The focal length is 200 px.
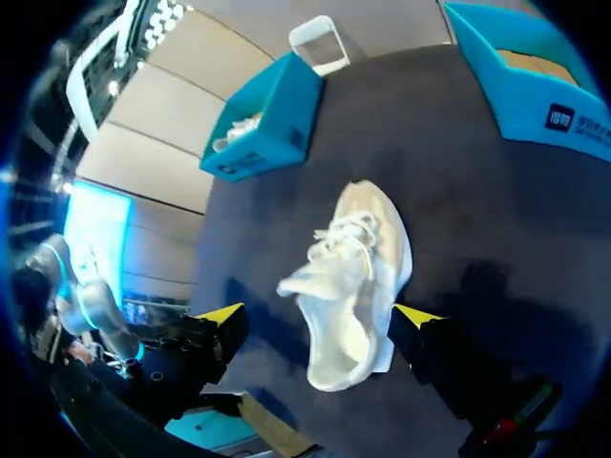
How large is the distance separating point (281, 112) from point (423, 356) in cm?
45.3

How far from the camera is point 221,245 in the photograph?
61.9 cm

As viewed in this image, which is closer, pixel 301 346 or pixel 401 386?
pixel 401 386

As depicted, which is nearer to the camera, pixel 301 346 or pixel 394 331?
pixel 394 331

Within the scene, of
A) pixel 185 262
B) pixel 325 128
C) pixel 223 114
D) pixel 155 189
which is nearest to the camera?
pixel 325 128

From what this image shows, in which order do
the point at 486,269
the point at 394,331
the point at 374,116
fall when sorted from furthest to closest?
the point at 374,116 > the point at 486,269 > the point at 394,331

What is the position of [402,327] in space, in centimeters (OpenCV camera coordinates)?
(4.3, 4.8, 8.9)

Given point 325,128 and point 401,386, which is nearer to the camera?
point 401,386

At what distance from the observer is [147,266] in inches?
51.85

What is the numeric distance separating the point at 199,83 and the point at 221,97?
382mm

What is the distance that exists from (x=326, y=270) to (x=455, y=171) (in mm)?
242

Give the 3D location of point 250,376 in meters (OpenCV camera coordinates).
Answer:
(-0.189, 0.391, 0.429)

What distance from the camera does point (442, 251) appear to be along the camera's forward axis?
0.780 ft

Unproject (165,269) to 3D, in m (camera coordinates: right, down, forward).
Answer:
(-1.461, 0.332, 1.484)

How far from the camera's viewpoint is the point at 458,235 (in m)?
0.226

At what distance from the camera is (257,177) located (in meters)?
0.552

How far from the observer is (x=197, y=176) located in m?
1.725

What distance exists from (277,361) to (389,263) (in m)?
0.341

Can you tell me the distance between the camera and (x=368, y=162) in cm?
33.5

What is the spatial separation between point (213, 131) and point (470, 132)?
74.2 centimetres

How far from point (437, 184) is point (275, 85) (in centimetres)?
38.0

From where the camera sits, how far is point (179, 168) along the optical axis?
5.148 feet

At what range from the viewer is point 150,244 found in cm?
131.7
